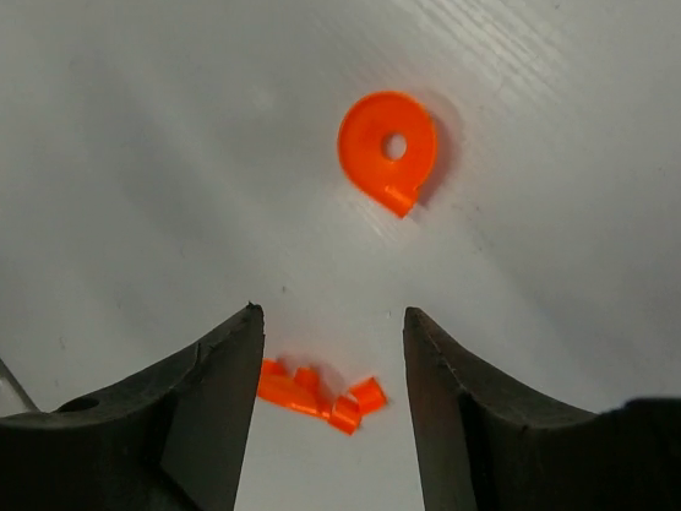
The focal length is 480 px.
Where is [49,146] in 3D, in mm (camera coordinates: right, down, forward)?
(-205, -77, 340)

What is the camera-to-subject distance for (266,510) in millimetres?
323

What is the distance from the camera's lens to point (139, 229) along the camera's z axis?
0.319 m

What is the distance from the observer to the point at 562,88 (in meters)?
0.195

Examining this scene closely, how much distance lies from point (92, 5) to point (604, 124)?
11.70 inches

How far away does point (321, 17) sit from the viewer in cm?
23.4

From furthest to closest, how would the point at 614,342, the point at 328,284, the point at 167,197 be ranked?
the point at 167,197 → the point at 328,284 → the point at 614,342

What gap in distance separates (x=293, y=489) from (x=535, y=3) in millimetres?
299

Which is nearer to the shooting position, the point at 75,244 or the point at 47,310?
the point at 75,244

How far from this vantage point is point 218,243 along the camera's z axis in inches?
11.50

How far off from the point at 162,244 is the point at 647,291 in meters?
0.270

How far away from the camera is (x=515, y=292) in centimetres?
22.1

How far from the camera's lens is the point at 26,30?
12.84 inches

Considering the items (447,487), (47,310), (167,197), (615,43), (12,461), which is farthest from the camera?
(47,310)

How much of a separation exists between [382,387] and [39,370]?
31.3cm

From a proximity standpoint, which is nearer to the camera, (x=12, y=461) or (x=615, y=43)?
(x=12, y=461)

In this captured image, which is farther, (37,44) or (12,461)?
(37,44)

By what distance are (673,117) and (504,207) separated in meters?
0.072

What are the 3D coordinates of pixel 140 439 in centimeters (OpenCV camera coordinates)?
(-2.7, 2.5, 6.4)

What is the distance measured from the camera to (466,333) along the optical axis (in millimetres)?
236

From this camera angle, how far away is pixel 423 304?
0.243m

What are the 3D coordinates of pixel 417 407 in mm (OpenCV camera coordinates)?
(19, 37, 117)

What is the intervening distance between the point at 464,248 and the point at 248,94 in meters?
0.141
